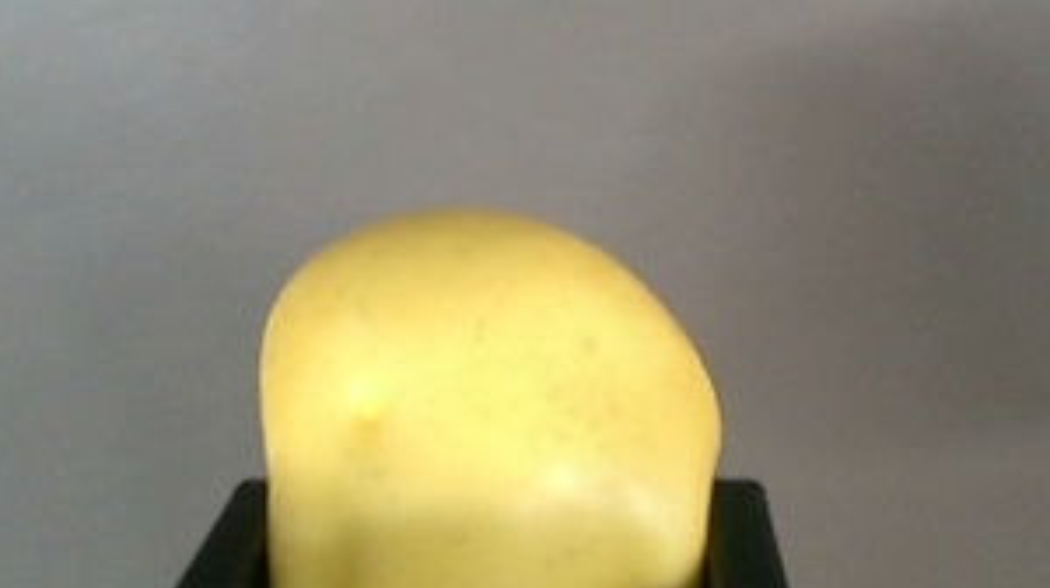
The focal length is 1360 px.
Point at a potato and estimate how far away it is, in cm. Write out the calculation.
Pixel: (481, 544)
Edge pixels: (268, 563), (702, 577)
Size in the image = √((702 − 268)² + (577 − 563)²) = 434 px
Physical size ≈ 4.5 cm
Depth = focal length × physical size / size in the image = 1360 × 4.5 / 434 = 14.1 cm
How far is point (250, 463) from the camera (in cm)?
31.6
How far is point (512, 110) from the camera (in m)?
0.299
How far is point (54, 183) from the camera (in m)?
0.312
